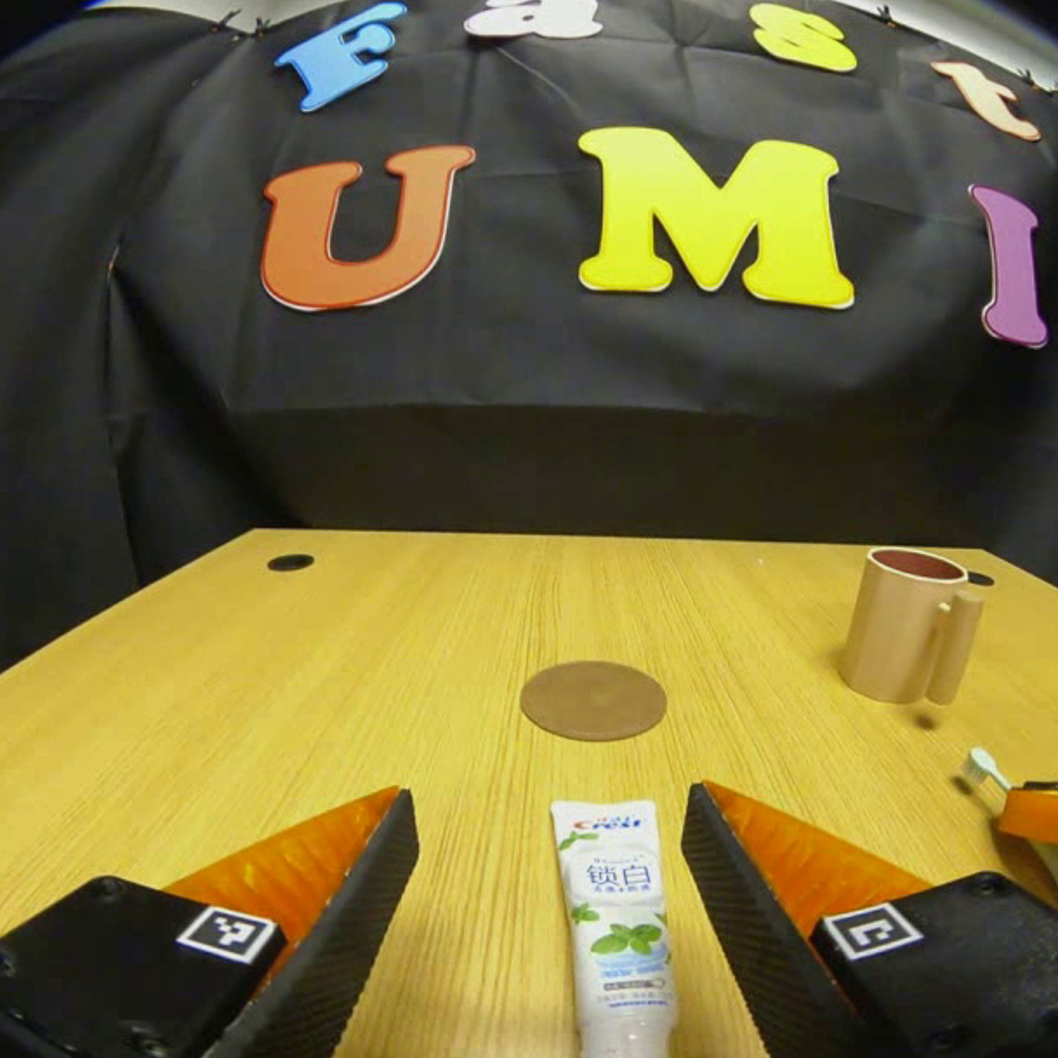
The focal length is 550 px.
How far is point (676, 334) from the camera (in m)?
0.587
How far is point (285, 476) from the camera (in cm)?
63.5
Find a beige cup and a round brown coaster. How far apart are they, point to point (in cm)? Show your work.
Beige cup: pixel (914, 628), depth ≈ 29.3 cm
Round brown coaster: pixel (589, 697), depth ≈ 33.3 cm
Gap across the image ≈ 20.7 cm
Depth gap = 33.3 - 29.3 = 4.0 cm
Distance = √(gap across the image² + depth gap²) = √(20.7² + 4.0²) = 21.1 cm
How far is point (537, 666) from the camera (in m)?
0.373
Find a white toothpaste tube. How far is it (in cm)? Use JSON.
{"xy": [605, 833], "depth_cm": 21.3}
